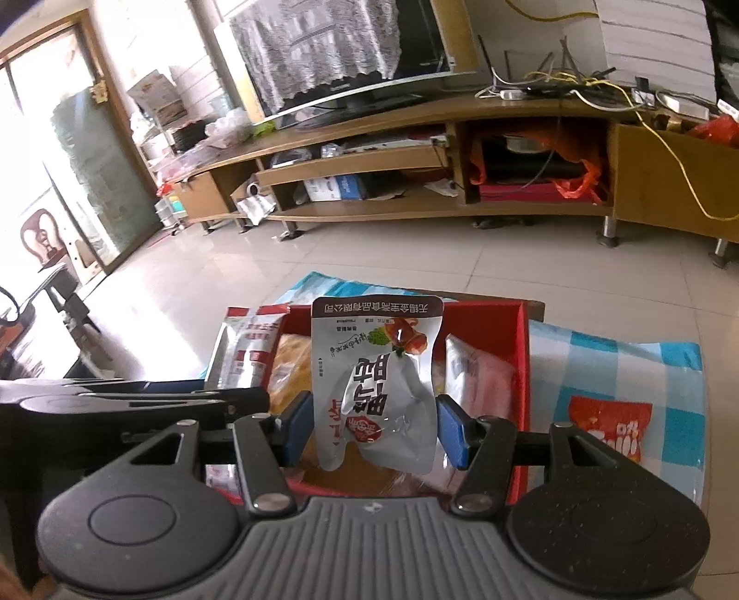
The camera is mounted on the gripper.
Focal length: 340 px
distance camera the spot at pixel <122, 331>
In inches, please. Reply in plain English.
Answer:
The camera sees the spot at pixel <122, 331> at a depth of 52 in.
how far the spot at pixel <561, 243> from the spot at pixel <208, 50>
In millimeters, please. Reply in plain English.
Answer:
The spot at pixel <208, 50> lies at a distance from the spot at pixel <561, 243> of about 1771 mm.
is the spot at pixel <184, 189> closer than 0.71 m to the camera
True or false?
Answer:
false
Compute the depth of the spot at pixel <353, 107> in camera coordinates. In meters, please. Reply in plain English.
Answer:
The spot at pixel <353, 107> lies at roughly 1.08 m from the camera.
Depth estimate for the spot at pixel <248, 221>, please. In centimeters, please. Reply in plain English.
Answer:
Seen from the camera, the spot at pixel <248, 221> lies at a depth of 158 cm.
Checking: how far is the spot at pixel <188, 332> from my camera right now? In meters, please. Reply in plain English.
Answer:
The depth of the spot at pixel <188, 332> is 1.09 m.
